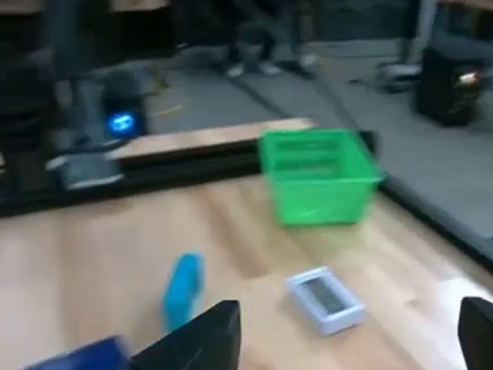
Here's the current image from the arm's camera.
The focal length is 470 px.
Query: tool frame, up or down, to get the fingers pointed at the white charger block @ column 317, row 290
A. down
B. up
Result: A. down
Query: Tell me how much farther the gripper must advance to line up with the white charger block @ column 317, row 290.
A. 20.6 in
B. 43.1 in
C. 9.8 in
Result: C. 9.8 in
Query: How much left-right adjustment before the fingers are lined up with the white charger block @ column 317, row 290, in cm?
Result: left by 1.0 cm
